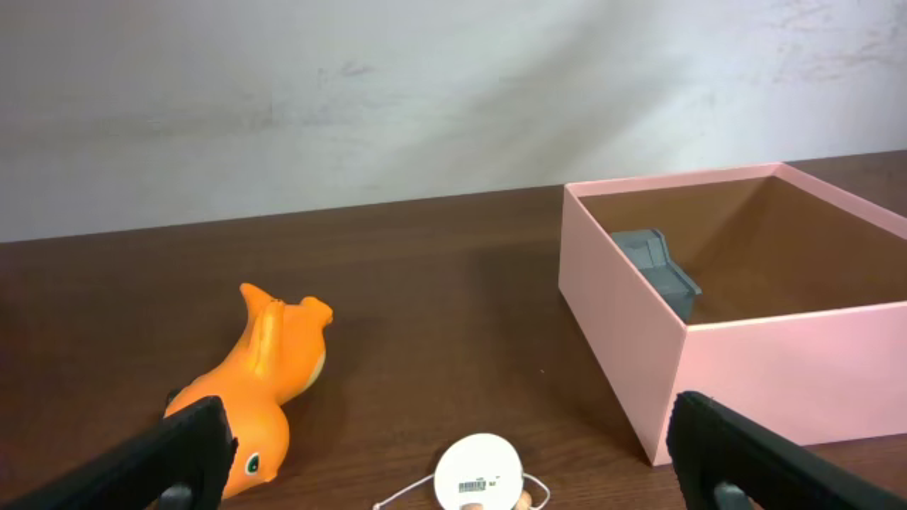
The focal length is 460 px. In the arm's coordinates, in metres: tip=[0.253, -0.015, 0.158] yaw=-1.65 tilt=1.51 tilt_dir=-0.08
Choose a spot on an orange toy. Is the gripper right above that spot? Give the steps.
Orange toy: at (269, 369)
Spot straight below the gripper: below the image
Gap right in the image ≈ -0.120 m
Gap up in the image ≈ 0.142 m
Image right, in the arm's axes = (cos(yaw), sin(yaw)) = (cos(-1.65), sin(-1.65)) = (-0.079, -0.997)
Image up, in the arm's axes = (-sin(yaw), cos(yaw)) = (0.997, -0.079)
Move = gap right × image right + gap up × image up = -0.120 × (-0.079, -0.997) + 0.142 × (0.997, -0.079) = (0.151, 0.108) m
Target = tip + move = (0.253, -0.015) + (0.151, 0.108) = (0.404, 0.093) m
Distance to move = √(0.151² + 0.108²) = 0.186 m
Lined up (within 0.02 m)? 0.186 ≥ 0.02, so no
